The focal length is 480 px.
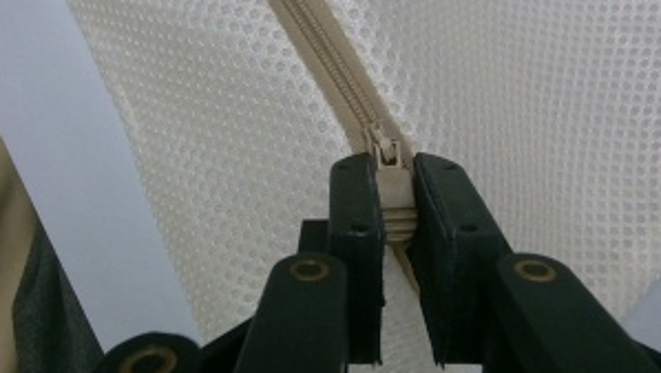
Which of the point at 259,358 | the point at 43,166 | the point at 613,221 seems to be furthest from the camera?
the point at 43,166

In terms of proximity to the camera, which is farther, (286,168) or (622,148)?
(622,148)

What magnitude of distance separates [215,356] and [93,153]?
154 millimetres

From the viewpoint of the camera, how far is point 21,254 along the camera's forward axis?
204mm

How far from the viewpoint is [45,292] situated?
0.199 m

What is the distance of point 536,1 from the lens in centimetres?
16.0

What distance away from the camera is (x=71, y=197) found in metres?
0.193

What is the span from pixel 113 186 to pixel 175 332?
0.061 meters

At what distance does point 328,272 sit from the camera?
72mm

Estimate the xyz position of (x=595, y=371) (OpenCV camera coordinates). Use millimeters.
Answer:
(29, 20, 52)

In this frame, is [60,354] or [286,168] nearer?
[286,168]

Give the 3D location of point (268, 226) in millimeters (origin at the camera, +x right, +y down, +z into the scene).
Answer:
(-16, 10, 129)

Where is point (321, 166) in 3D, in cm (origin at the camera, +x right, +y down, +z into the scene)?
(-0.2, -0.5, 11.9)

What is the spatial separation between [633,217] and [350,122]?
9.3cm

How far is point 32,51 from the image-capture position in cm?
20.1

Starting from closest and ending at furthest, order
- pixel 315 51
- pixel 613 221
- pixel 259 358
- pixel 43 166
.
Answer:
1. pixel 259 358
2. pixel 315 51
3. pixel 613 221
4. pixel 43 166

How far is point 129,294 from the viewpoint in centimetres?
18.5

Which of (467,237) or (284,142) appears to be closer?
(467,237)

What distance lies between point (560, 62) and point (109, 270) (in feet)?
0.591

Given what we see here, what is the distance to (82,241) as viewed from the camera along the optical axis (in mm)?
190

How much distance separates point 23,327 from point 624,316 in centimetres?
21.6

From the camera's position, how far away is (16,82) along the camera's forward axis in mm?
201

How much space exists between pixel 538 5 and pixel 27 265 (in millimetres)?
222
